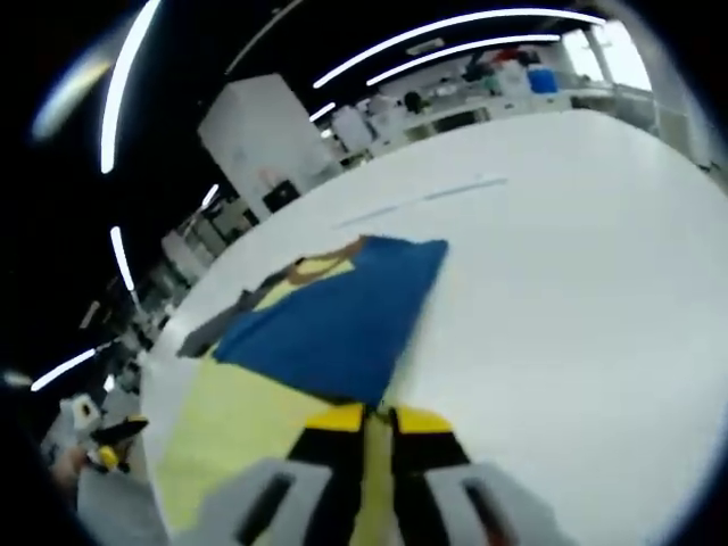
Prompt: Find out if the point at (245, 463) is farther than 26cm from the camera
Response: no

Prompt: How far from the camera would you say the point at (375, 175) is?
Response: Its depth is about 60.1cm.

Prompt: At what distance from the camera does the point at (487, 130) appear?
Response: 50.2cm from the camera.

